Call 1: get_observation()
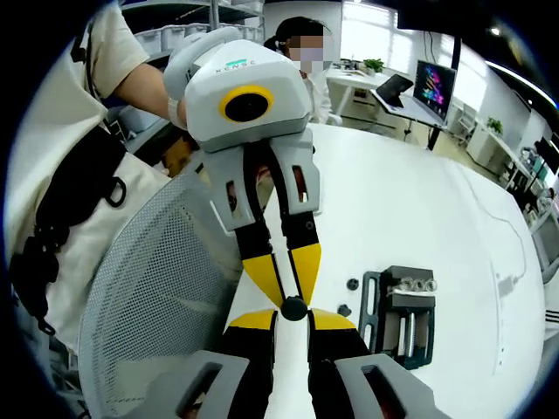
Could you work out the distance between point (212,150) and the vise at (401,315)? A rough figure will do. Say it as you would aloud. twenty-nine centimetres
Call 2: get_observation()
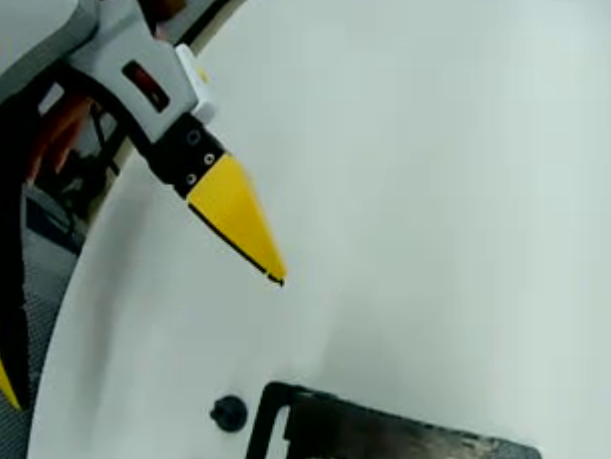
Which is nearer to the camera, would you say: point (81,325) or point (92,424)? point (92,424)
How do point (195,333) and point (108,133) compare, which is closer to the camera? point (195,333)
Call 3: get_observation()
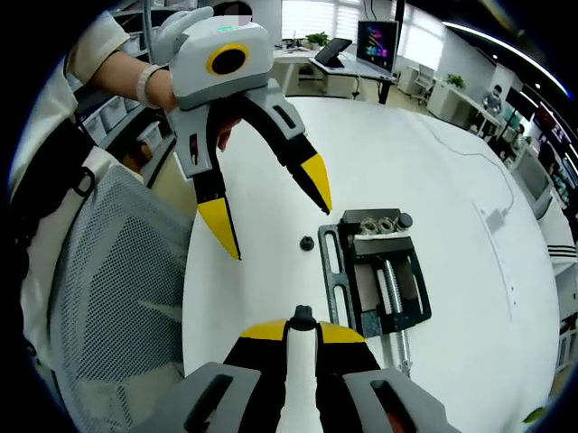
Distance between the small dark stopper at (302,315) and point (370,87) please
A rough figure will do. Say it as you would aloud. three hundred seventy-two centimetres
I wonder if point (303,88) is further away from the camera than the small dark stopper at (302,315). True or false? true
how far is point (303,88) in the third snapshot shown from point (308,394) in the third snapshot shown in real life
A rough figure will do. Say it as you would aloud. three hundred thirty-six centimetres
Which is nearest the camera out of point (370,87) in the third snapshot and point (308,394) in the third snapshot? point (308,394) in the third snapshot
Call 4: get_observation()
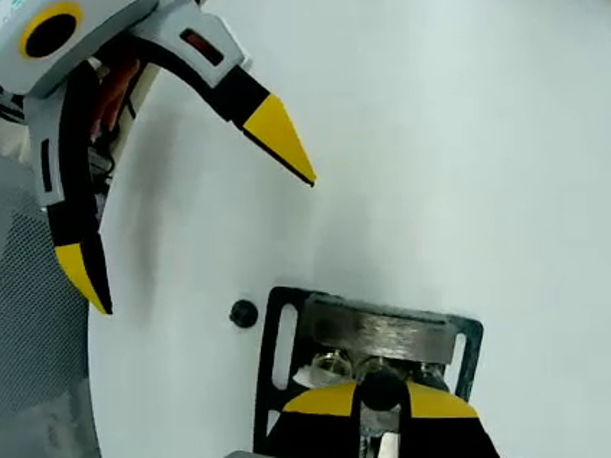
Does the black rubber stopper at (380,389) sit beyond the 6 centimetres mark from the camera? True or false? true
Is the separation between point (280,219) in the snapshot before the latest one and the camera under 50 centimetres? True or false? true
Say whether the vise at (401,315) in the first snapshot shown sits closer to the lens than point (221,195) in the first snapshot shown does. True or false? false
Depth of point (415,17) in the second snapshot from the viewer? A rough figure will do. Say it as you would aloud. thirty-one centimetres
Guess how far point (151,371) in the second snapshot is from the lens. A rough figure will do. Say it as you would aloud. twenty-three centimetres
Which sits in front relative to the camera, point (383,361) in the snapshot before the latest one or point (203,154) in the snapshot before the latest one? point (203,154) in the snapshot before the latest one
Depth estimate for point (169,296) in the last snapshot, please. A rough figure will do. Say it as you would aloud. twenty-one centimetres
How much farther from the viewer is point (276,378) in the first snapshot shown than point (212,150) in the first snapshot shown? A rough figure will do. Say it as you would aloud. six centimetres
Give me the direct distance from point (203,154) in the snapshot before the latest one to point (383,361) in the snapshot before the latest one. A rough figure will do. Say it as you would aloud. twenty-seven centimetres
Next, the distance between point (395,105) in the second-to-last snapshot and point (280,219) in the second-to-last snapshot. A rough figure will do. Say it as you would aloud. three hundred thirty centimetres
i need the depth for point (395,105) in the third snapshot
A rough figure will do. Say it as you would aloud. two hundred thirty-four centimetres
